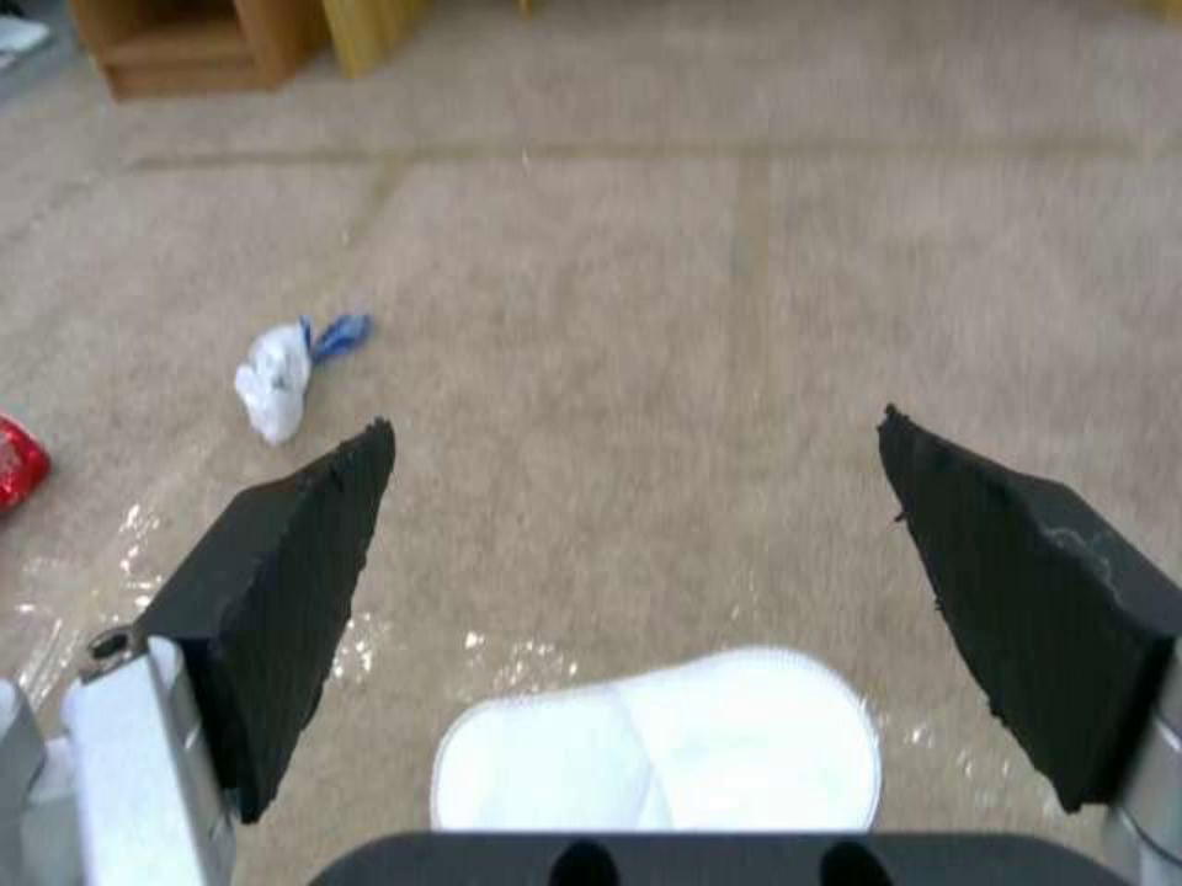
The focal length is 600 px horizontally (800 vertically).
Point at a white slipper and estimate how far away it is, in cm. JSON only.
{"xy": [745, 740], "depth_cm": 37.8}
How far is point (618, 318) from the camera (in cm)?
64.6
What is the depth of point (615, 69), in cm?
102.1
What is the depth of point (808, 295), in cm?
62.6
